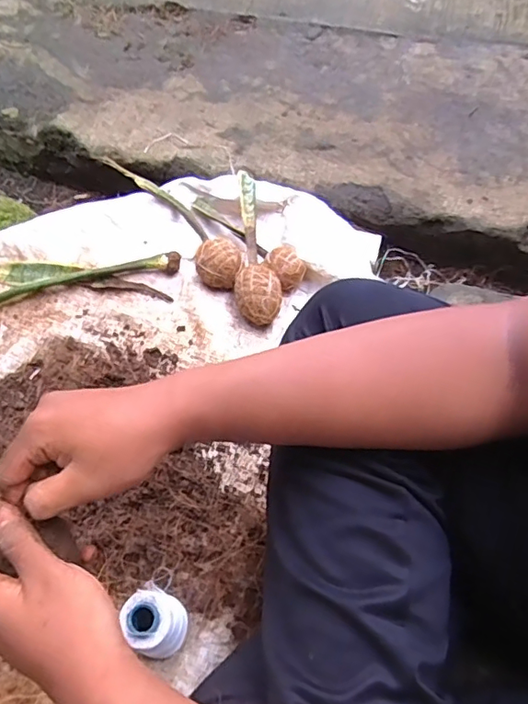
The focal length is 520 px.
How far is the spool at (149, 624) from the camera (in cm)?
48.6
